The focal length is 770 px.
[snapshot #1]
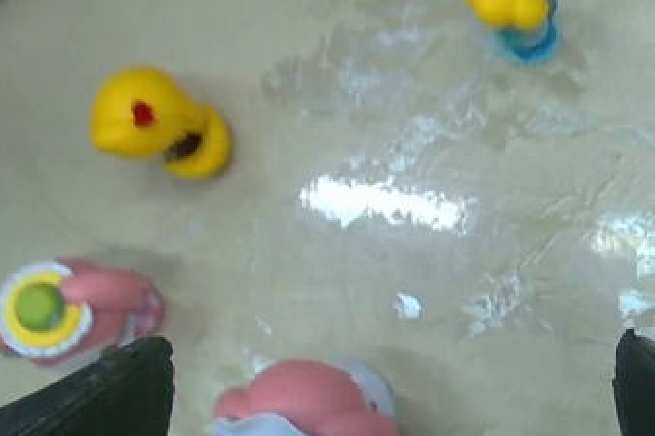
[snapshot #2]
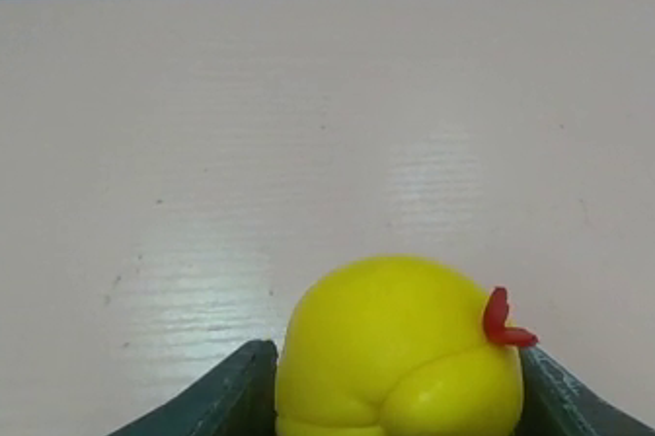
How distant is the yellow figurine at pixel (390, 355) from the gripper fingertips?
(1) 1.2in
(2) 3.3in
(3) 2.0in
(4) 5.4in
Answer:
3
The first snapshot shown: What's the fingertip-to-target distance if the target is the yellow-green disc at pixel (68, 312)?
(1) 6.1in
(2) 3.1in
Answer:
1
